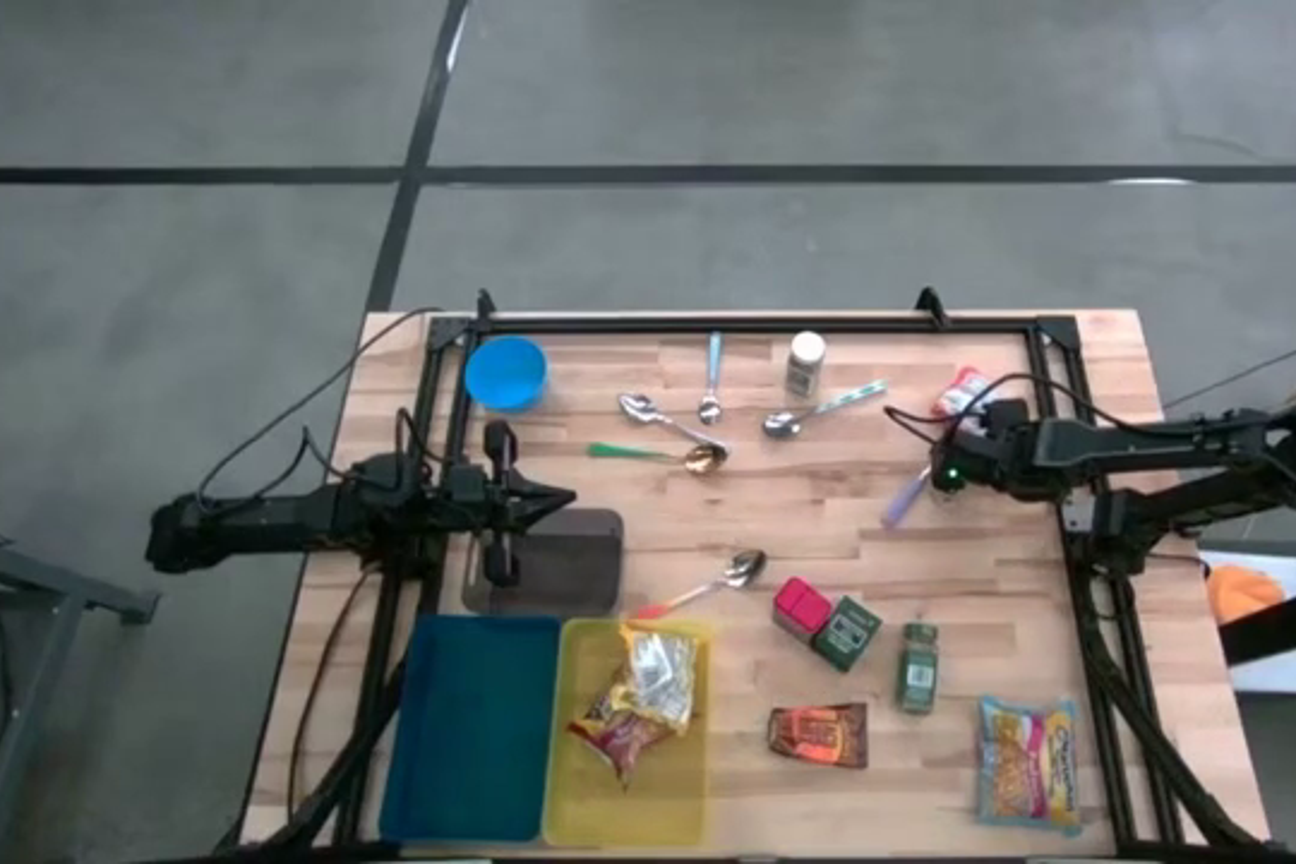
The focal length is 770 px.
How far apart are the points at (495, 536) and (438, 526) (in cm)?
6.4
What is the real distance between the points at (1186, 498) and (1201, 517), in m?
0.024
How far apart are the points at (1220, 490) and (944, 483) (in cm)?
31.0
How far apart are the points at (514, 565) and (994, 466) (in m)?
0.562
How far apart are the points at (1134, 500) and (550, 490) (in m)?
0.678
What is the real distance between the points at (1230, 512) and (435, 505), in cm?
84.6
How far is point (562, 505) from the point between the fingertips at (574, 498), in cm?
1.6
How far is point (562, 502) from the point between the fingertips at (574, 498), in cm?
1.6
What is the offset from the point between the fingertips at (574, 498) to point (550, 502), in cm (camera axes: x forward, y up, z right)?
-1.3, -0.4, -2.5
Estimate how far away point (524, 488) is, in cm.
87.6
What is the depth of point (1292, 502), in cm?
69.0
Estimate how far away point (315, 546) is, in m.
0.922
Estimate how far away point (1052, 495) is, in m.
0.865
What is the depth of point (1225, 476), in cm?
78.6
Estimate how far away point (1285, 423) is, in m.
0.706
